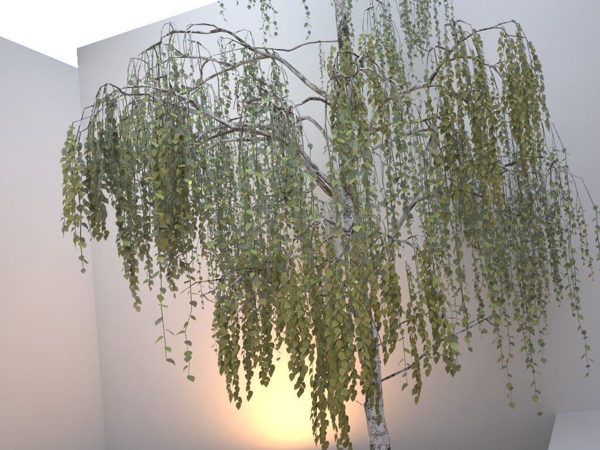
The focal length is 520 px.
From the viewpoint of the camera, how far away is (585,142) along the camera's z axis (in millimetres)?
2611

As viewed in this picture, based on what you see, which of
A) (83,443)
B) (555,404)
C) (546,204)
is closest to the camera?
(546,204)

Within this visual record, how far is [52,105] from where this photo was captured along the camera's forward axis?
4.36 m

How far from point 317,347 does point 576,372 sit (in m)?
1.62

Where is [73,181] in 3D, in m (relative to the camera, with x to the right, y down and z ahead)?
(-0.73, -0.14, 2.03)

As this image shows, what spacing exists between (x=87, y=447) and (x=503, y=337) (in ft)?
9.82

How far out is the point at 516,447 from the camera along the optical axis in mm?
2628

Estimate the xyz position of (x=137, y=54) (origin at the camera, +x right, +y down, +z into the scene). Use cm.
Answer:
(-114, -122, 432)

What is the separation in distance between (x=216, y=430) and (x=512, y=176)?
2.54 m

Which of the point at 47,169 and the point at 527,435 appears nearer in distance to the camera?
the point at 527,435

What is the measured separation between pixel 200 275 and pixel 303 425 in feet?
4.15

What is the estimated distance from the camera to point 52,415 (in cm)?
387

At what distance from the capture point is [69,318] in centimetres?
412

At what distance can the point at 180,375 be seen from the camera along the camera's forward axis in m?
3.85

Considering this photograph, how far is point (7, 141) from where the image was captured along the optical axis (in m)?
4.03

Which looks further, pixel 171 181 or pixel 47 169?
pixel 47 169

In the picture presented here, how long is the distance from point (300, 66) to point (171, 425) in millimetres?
2574

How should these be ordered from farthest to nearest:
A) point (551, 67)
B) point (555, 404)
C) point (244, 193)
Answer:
point (551, 67)
point (555, 404)
point (244, 193)

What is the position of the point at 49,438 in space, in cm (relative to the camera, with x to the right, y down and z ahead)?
(-155, 140, 383)

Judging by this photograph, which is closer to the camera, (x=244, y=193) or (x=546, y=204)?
(x=244, y=193)

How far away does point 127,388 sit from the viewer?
4.08 m

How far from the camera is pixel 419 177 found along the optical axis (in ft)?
10.2

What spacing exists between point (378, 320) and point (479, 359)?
1.58 metres
